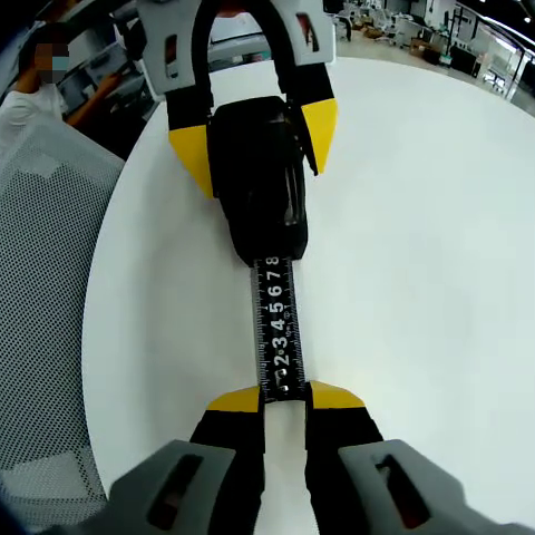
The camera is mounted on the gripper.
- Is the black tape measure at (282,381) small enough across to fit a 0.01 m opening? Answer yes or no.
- no
